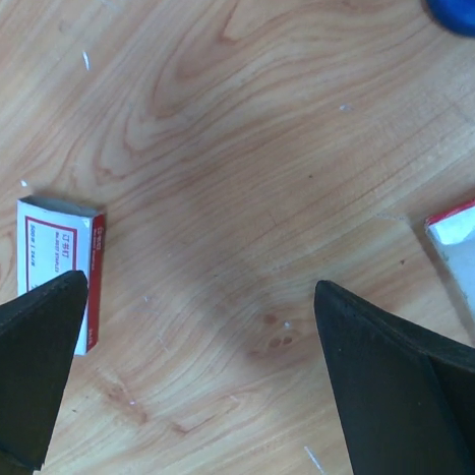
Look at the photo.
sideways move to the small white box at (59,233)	left by 6.0 centimetres
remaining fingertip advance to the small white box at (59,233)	2.5 centimetres
